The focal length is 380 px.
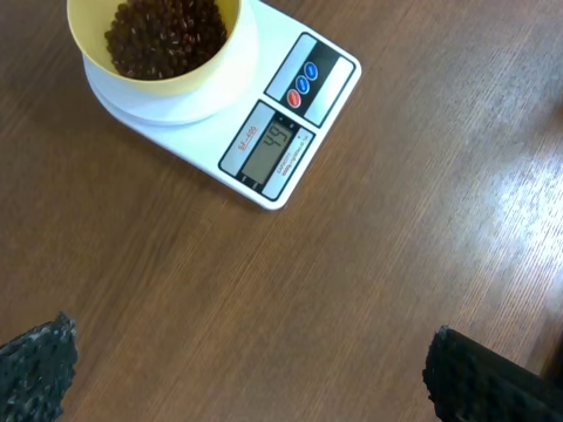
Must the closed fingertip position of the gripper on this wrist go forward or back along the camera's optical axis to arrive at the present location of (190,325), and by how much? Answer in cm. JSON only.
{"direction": "forward", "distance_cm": 20.8}

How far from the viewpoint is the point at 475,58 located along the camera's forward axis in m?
0.361

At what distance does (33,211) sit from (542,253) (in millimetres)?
433

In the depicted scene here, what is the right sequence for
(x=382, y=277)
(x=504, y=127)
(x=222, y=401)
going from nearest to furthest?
1. (x=222, y=401)
2. (x=382, y=277)
3. (x=504, y=127)

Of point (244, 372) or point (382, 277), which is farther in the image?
point (382, 277)

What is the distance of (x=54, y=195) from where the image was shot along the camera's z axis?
313 mm

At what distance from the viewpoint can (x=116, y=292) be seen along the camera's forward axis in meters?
0.303

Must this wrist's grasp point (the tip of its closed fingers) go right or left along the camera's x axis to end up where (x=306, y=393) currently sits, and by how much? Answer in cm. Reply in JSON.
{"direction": "right", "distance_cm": 2.7}

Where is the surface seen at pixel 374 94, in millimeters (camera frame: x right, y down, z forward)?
(83, -105, 347)

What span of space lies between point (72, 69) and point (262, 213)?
21.8cm

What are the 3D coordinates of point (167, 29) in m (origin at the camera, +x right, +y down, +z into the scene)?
(-0.089, -0.141, 0.291)

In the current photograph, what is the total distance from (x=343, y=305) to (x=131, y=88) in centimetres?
23.1

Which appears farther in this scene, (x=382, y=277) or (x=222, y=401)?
(x=382, y=277)

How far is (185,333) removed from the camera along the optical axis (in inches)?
11.87

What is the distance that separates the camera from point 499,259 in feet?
1.083

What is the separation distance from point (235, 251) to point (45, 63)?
0.801ft

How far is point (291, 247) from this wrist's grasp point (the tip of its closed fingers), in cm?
22.5

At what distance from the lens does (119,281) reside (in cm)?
30.4

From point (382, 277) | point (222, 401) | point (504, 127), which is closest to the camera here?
point (222, 401)

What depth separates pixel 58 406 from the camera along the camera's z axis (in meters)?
0.084

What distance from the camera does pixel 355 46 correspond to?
1.163 ft

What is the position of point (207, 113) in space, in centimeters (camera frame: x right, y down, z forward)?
(-5.9, -7.8, 29.9)

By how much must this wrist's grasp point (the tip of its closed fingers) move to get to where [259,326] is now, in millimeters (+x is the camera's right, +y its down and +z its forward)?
(-11, 59, 212)

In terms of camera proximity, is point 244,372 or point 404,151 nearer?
point 244,372

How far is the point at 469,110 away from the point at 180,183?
0.266m

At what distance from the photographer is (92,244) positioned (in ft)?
1.010

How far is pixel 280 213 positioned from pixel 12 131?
24.7 cm
